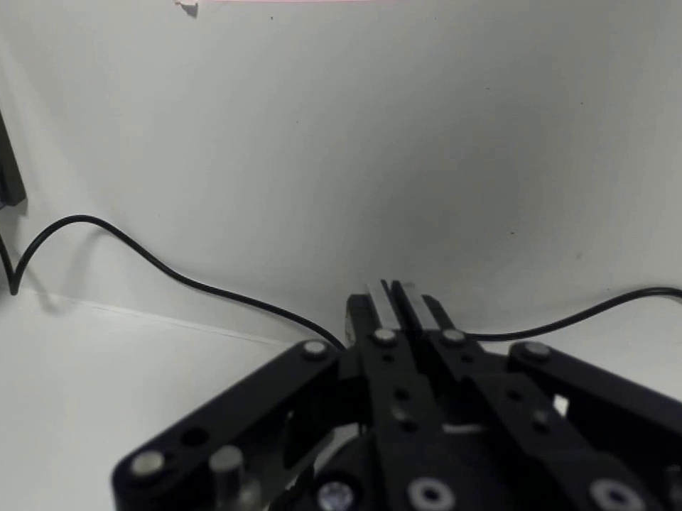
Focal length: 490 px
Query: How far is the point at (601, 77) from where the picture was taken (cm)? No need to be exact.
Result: 36cm
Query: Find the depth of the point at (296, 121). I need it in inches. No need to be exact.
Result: 16in
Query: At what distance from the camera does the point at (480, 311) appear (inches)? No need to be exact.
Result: 19in
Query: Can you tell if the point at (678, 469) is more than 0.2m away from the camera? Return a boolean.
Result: False
